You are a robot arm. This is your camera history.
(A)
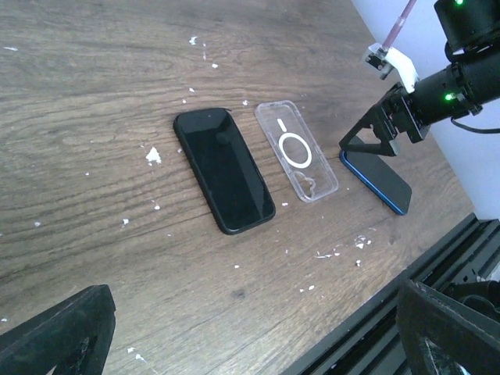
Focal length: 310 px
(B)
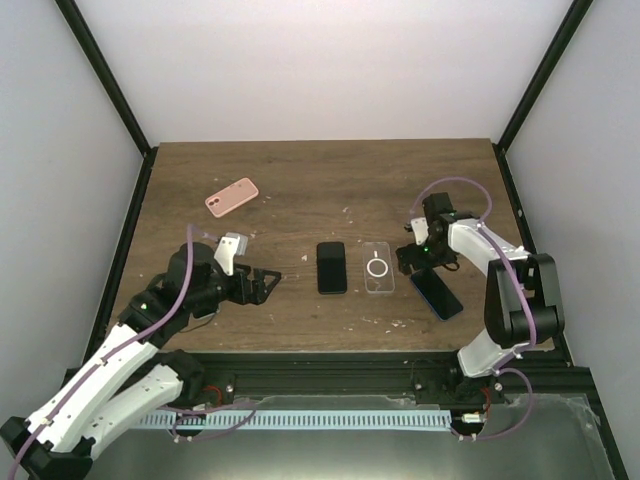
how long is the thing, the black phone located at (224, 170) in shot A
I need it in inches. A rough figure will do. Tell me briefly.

Somewhere around 6 in.

